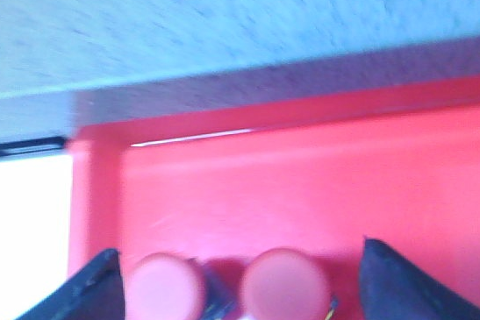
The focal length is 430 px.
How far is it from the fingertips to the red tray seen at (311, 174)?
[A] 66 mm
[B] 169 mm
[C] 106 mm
B
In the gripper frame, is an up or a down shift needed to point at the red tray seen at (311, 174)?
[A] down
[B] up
A
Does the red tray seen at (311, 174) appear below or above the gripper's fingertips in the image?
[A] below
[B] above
B
